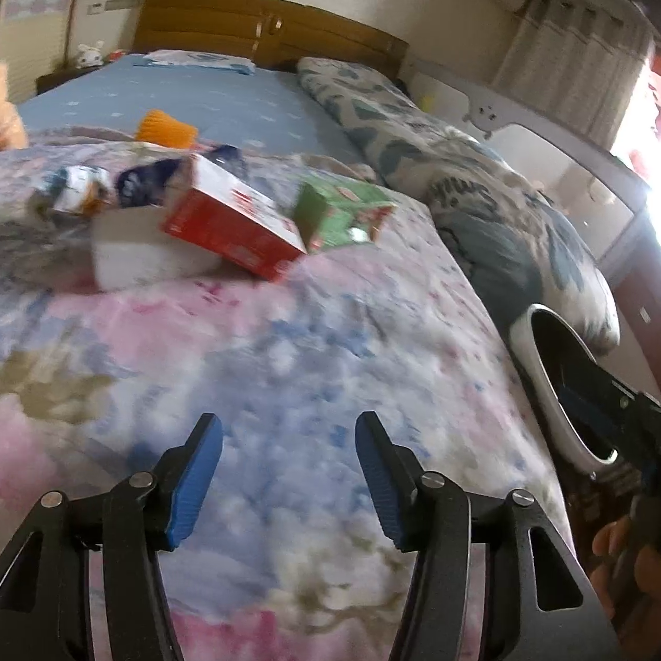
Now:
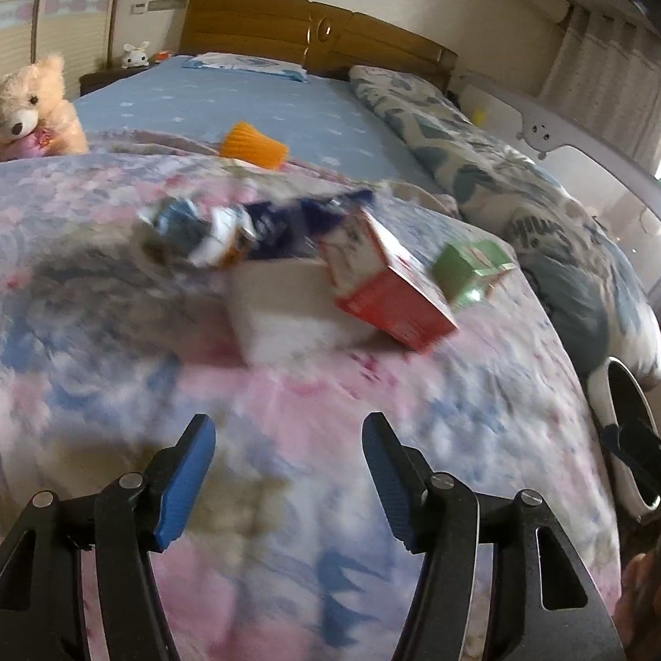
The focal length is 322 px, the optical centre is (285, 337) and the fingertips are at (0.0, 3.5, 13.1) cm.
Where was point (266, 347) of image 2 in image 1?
[110, 273]
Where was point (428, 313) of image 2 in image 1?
[261, 236]
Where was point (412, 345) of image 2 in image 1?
[259, 271]
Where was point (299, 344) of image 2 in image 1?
[141, 271]
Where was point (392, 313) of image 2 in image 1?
[223, 237]
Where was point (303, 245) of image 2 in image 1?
[158, 193]
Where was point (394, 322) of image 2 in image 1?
[231, 247]
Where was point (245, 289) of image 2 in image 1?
[97, 229]
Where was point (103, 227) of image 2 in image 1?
[21, 204]
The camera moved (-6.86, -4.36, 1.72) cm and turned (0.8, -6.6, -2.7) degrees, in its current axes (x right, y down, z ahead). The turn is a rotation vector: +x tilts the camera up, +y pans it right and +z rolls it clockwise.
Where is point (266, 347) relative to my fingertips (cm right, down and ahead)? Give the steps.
In image 1: (110, 273)
Lens distortion: too large to triangulate
Estimated depth ≈ 15.4 cm
Right of the camera = (x - centre x) * depth / focal length = (266 - 285) * 15.4 / 322 = -0.9 cm
Down from the camera = (y - centre y) * depth / focal length = (347 - 337) * 15.4 / 322 = 0.5 cm
From the fingertips = (right, down, depth) - fingertips = (-0.9, 0.5, 15.4) - (0.0, 3.5, 13.1) = (-0.9, -3.0, 2.3) cm
Between the fingers? no
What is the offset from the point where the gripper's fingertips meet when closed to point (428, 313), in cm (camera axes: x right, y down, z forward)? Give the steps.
In image 1: (261, 236)
Lens distortion: too large to triangulate
Estimated depth ≈ 15.8 cm
Right of the camera ≈ 7.5 cm
Down from the camera ≈ -1.3 cm
From the fingertips = (right, down, depth) - fingertips = (7.5, -1.3, 15.8) - (0.0, 3.5, 13.1) = (7.5, -4.8, 2.7) cm
Between the fingers? no
